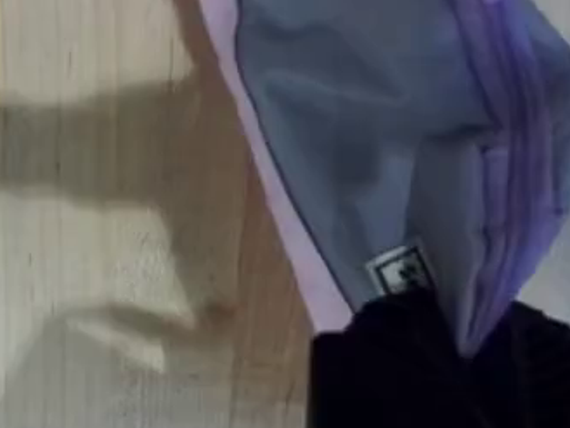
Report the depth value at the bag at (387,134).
18.5cm.
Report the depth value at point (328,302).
20.3cm.
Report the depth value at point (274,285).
24.8cm.
